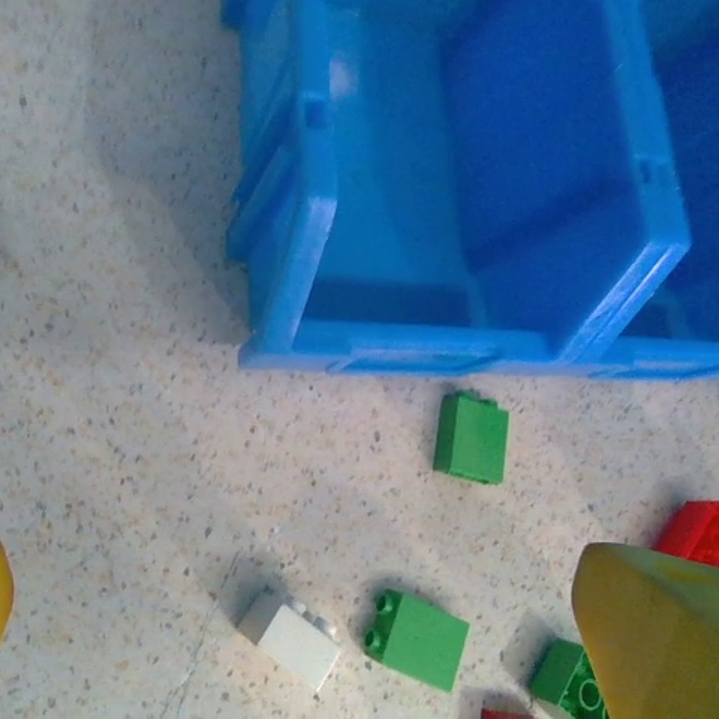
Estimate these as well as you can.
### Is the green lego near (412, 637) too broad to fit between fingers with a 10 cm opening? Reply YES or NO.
NO

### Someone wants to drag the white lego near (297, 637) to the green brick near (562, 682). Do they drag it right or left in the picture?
right

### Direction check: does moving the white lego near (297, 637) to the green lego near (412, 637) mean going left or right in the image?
right

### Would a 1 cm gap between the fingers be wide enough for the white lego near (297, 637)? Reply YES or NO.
NO

